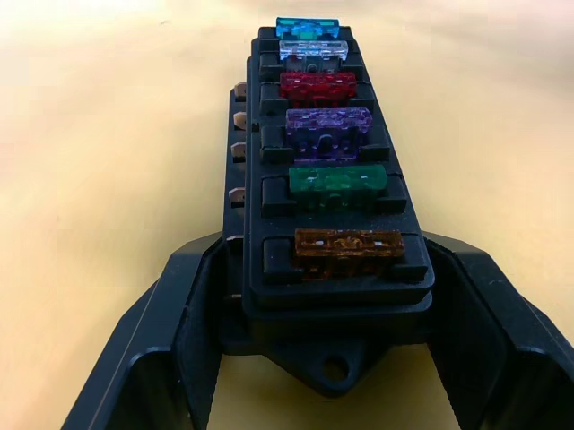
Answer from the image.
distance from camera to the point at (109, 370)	5 centimeters
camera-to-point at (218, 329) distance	8 centimeters
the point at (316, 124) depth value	9 centimeters
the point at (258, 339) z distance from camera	7 centimeters
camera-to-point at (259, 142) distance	10 centimeters
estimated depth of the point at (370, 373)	8 centimeters
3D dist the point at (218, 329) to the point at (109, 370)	3 centimeters
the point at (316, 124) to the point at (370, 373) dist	6 centimeters
